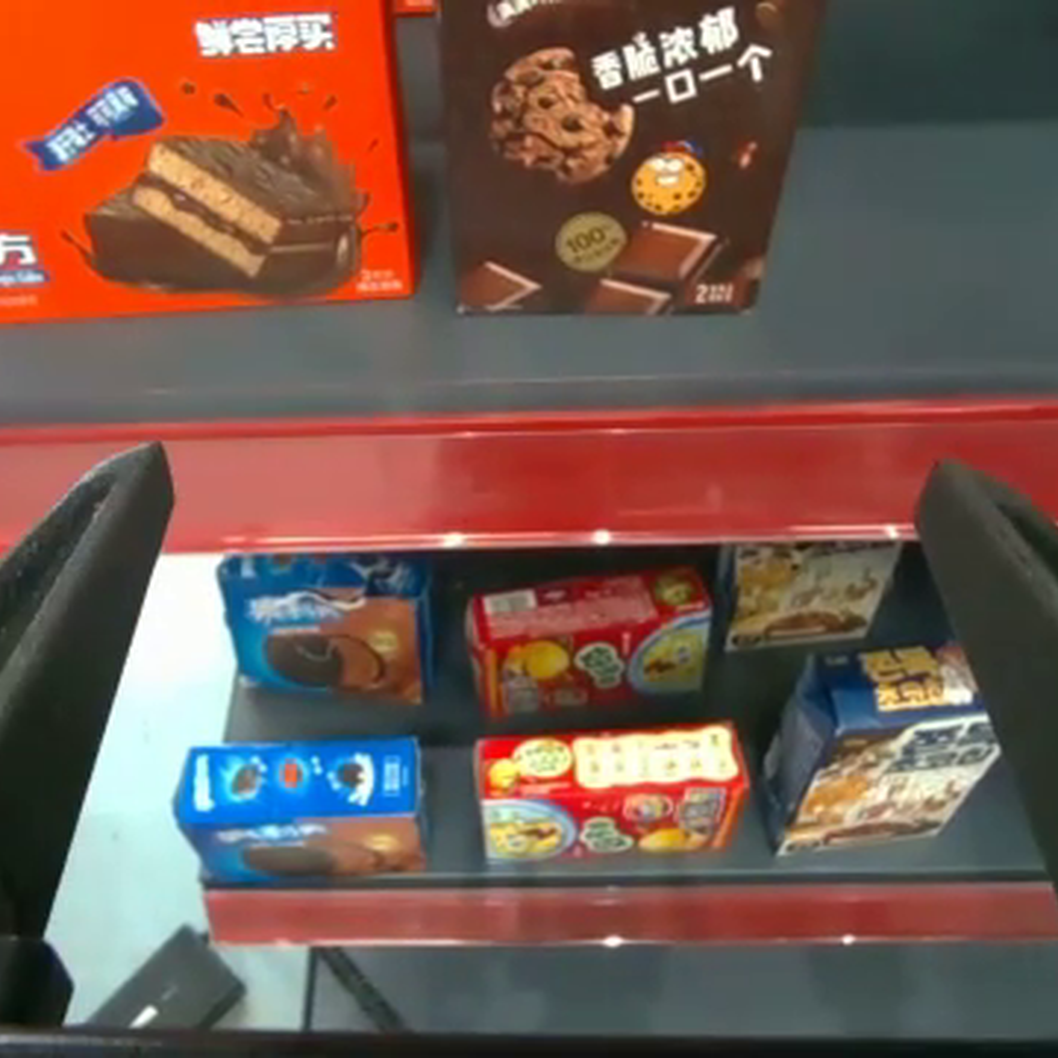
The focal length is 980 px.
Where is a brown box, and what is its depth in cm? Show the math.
Location: (621, 98)
Opposite edges: (448, 157), (786, 157)
Apparent span = 786 - 448 = 338 px
Real span ≈ 8.4 cm
Distance from the camera = focal length * real span / apparent span = 980 * 8.4 / 338 = 24.4 cm
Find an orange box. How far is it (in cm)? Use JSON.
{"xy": [51, 160], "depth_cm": 25.7}
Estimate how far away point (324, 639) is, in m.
0.63
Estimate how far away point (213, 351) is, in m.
0.28
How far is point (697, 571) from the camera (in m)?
0.61
